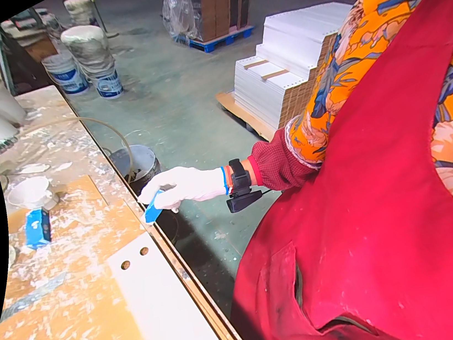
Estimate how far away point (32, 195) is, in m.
0.36
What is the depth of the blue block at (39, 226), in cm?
36.1
